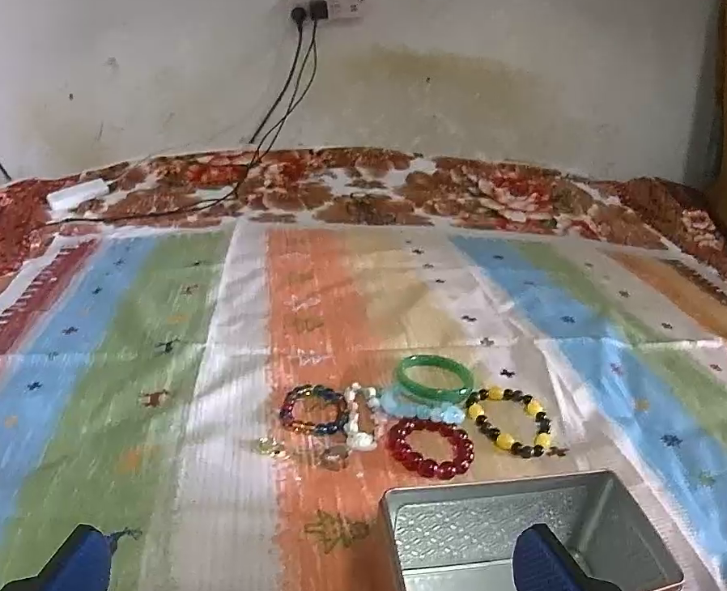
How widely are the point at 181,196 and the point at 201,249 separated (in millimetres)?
310

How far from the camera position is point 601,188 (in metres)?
1.192

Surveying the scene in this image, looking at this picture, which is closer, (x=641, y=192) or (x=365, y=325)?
(x=365, y=325)

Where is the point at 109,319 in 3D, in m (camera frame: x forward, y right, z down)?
(0.530, -0.295, 0.019)

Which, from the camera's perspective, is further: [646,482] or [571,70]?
[571,70]

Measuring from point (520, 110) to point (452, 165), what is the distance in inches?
10.72

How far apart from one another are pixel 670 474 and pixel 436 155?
100.5 centimetres

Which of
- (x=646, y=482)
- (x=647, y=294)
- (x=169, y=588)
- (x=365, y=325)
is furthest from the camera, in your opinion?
(x=647, y=294)

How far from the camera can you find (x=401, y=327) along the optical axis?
1.808ft

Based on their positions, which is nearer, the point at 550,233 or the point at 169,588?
the point at 169,588

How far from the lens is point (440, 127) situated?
120.4 cm

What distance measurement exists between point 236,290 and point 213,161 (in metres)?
0.634

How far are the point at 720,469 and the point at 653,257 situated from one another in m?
0.743

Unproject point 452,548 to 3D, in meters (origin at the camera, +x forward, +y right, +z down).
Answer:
(0.248, 0.053, 0.138)

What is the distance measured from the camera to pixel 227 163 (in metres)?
1.128

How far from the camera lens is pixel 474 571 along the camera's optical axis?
0.250m

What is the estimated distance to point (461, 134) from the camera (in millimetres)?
1218

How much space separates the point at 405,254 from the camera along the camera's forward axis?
0.782 m

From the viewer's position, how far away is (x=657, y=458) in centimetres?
37.3

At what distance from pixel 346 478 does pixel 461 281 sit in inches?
16.46

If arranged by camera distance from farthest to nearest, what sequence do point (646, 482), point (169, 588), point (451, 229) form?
point (451, 229) → point (646, 482) → point (169, 588)

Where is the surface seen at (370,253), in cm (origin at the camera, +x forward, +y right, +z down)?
(77.3, 1.1, -6.5)

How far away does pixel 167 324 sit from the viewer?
52.4 cm
